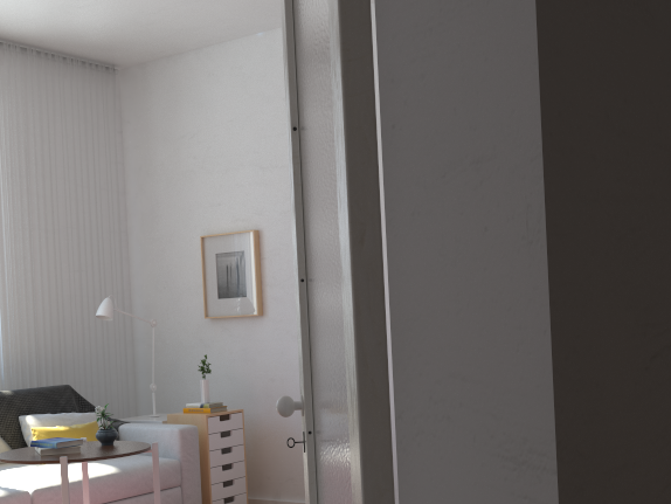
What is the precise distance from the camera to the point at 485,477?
0.59m

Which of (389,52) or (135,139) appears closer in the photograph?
(389,52)

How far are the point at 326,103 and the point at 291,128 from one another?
245 mm

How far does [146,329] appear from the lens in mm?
6866

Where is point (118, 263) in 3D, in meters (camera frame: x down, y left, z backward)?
(0.07, 1.43, -6.77)

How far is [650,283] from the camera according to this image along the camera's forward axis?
730mm

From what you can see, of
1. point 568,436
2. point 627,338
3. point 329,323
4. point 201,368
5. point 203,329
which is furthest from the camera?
point 203,329

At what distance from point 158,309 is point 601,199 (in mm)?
6313

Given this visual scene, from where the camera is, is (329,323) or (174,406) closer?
(329,323)

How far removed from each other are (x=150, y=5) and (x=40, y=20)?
0.66 m

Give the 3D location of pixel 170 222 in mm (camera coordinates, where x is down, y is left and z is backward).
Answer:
(-192, 1083, -6770)

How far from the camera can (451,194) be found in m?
0.61

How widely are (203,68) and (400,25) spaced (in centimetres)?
616

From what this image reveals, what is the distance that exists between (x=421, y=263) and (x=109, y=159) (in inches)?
251

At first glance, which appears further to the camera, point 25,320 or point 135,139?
point 135,139

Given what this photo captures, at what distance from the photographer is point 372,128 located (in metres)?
0.64

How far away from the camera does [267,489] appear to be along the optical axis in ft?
20.6

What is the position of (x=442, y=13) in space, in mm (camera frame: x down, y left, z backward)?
(-136, -61, -615)

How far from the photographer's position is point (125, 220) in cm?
697

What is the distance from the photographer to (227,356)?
6.48 meters

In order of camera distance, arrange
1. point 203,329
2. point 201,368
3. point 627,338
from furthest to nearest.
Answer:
point 203,329 > point 201,368 > point 627,338

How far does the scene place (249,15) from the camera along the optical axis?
19.8 feet

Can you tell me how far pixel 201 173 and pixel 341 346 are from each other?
5.96 m
